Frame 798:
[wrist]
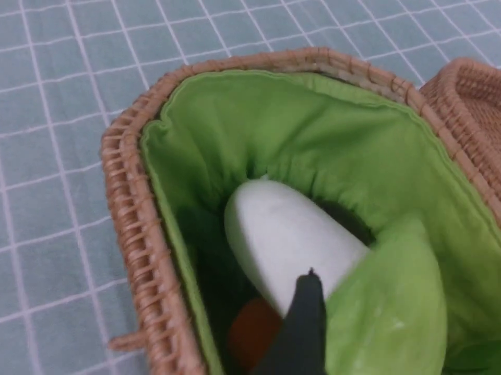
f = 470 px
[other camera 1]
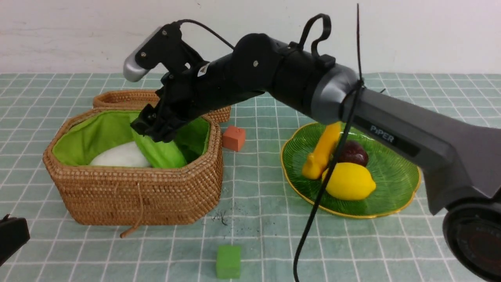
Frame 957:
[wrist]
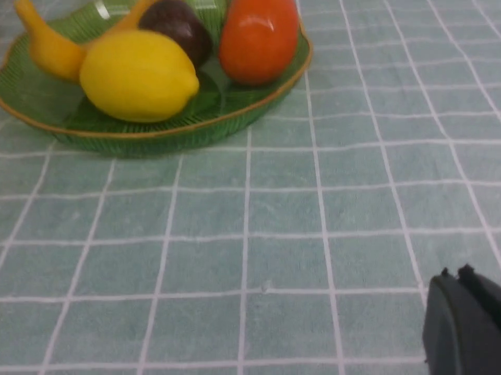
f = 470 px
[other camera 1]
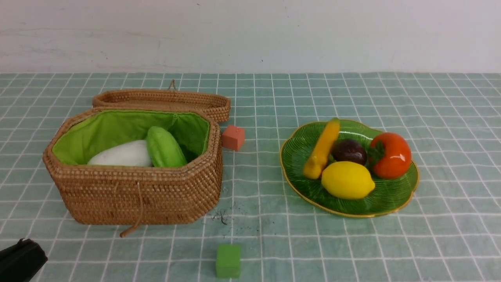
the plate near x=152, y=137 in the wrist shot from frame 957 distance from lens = 0.30 metres.
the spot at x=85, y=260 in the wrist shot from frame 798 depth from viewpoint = 0.33 metres.
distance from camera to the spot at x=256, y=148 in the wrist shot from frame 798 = 0.28 metres.
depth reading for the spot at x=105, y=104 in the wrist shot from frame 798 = 0.41 metres.
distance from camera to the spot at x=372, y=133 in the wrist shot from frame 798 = 0.25 metres.
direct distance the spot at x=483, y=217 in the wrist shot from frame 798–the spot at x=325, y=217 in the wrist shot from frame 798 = 0.08 metres.
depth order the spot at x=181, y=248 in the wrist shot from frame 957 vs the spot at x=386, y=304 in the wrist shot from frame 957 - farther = The spot at x=181, y=248 in the wrist shot from frame 957.
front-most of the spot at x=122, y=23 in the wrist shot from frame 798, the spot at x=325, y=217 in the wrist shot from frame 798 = The spot at x=325, y=217 in the wrist shot from frame 798.
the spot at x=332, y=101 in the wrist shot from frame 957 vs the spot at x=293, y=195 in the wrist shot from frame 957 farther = The spot at x=332, y=101 in the wrist shot from frame 957.
